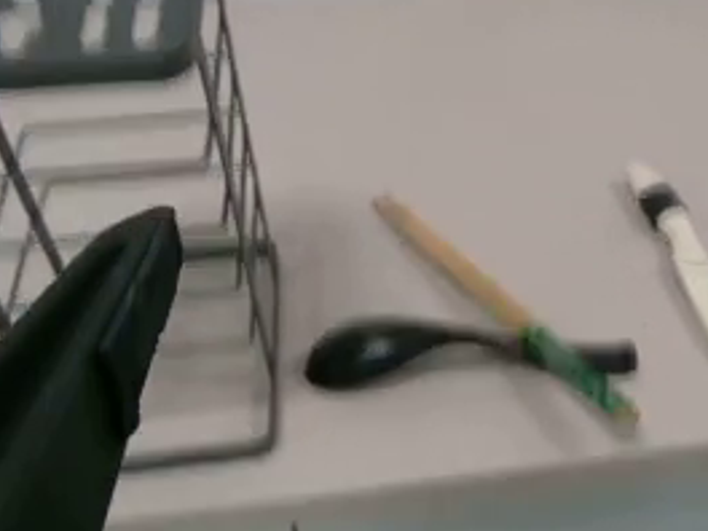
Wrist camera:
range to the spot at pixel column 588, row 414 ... 408 millimeters.
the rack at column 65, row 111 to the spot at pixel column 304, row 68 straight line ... 181 millimeters.
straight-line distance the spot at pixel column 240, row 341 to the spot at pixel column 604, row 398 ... 189 millimeters.
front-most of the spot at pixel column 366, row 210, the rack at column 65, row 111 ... The spot at pixel column 366, row 210.
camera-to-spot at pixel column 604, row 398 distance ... 394 millimeters.
